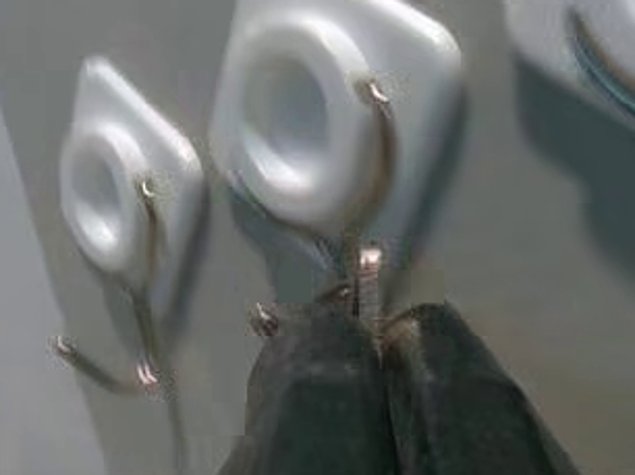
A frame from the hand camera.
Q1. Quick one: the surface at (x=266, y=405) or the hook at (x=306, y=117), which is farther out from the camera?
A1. The hook at (x=306, y=117)

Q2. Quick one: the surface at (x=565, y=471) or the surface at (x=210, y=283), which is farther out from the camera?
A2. The surface at (x=210, y=283)

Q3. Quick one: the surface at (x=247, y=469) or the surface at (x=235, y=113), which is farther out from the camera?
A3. The surface at (x=235, y=113)

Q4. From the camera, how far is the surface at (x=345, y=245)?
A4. 5.2 inches

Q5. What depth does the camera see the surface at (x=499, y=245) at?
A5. 4.6 inches

